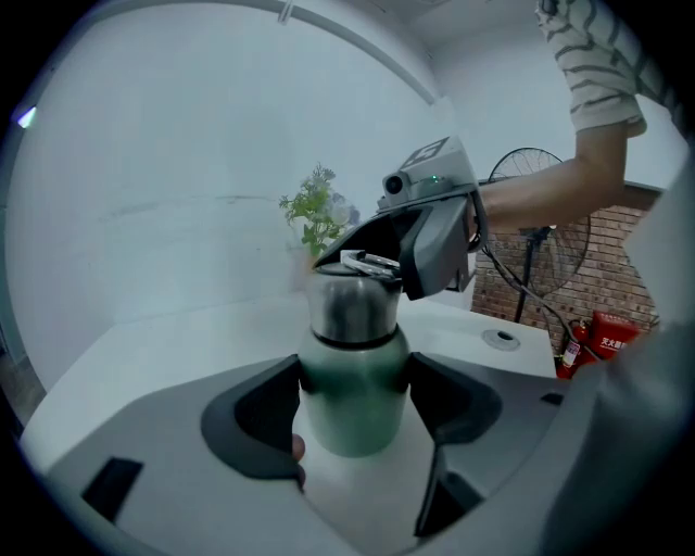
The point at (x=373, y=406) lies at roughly 8.4cm from the camera.
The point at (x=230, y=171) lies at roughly 34.0cm from the camera.
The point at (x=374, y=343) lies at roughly 8.7cm from the camera.
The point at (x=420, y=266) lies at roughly 6.0cm from the camera.
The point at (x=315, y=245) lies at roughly 35.2cm from the camera.
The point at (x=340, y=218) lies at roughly 30.0cm from the camera.
